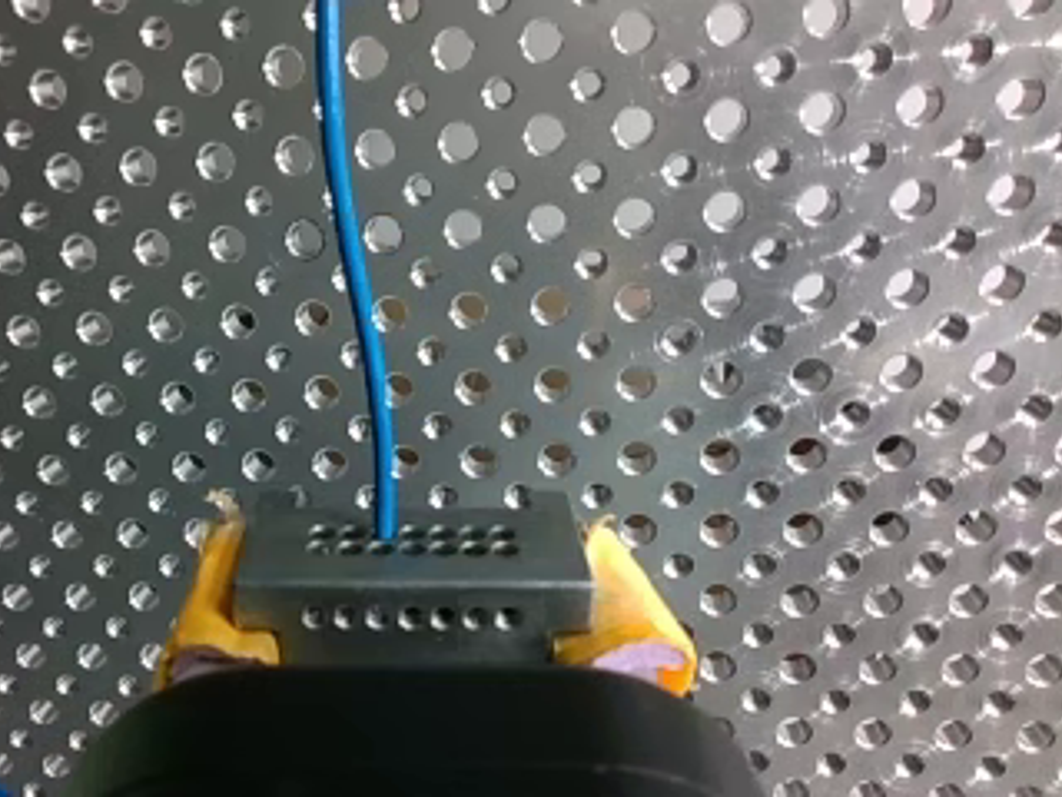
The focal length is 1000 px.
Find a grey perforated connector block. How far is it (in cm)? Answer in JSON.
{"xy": [462, 592], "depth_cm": 11.1}
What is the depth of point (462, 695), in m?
0.079
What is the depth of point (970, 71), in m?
0.213
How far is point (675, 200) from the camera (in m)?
0.232
